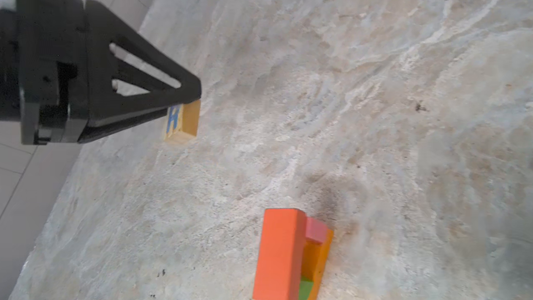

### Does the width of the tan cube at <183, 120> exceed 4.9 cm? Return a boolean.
False

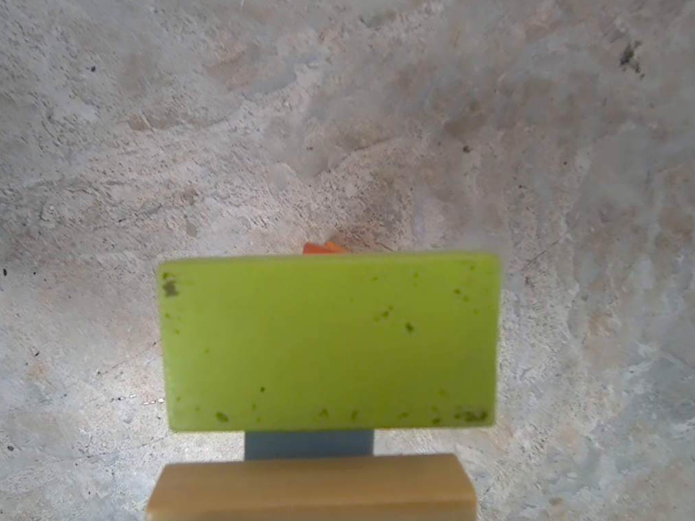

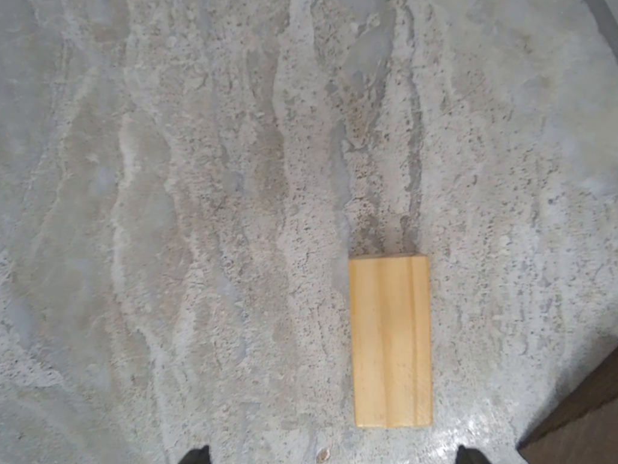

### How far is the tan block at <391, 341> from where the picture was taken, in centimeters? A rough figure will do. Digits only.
15

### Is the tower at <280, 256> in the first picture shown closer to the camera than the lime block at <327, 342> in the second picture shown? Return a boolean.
False

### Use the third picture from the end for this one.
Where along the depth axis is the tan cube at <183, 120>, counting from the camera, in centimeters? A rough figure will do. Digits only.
21

